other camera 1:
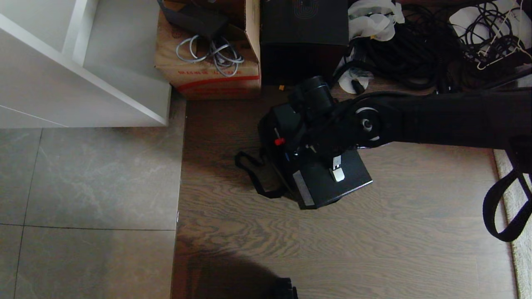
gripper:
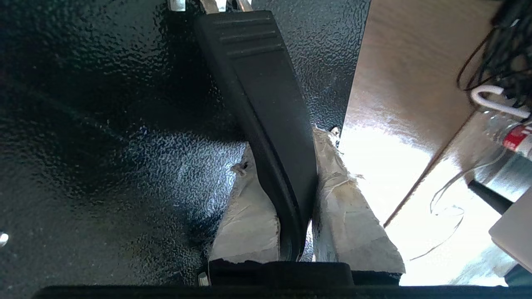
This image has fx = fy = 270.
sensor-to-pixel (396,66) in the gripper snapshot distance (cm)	52.8
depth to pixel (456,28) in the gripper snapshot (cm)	54.3
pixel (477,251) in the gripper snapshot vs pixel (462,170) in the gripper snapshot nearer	pixel (462,170) in the gripper snapshot
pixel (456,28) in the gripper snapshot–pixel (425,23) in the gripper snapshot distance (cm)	9.7
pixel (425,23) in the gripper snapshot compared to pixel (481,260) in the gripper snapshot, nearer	pixel (425,23) in the gripper snapshot
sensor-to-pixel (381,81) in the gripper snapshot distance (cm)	53.1
